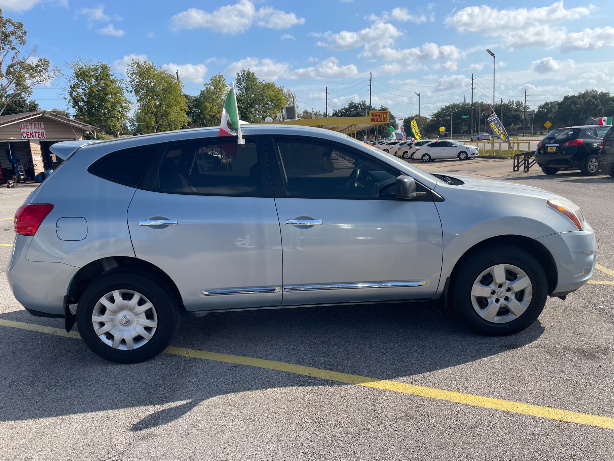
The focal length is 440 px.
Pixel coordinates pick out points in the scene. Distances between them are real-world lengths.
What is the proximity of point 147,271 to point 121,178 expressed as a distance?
0.79 metres

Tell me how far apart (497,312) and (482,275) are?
0.38m

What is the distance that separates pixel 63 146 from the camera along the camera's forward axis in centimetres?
387

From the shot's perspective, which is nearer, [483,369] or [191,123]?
[483,369]

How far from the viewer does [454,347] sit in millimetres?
3666

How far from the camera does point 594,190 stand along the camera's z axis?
1191 centimetres

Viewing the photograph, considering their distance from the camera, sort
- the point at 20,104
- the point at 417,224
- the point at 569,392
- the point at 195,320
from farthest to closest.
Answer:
the point at 20,104 > the point at 195,320 > the point at 417,224 > the point at 569,392

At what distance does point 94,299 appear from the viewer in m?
3.44

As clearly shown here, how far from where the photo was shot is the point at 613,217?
8367 millimetres

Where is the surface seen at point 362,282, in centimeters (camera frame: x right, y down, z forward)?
(46, 43, 361)

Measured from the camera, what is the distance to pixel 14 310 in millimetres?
4891

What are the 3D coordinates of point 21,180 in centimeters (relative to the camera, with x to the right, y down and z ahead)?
(-1732, -303, 2667)

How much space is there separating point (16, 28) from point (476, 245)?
1836 inches

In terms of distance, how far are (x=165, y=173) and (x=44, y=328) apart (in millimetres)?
2234

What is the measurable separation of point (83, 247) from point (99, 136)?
3545 centimetres

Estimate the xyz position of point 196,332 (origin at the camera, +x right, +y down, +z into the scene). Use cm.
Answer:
(-105, 97, 419)

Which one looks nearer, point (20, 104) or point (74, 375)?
point (74, 375)

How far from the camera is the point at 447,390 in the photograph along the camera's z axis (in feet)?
10.0

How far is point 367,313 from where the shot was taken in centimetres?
444

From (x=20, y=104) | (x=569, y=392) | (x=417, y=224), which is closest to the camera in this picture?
(x=569, y=392)

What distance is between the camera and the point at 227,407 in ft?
9.73

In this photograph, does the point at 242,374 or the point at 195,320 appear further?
the point at 195,320

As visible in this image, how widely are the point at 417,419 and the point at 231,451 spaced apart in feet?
3.80
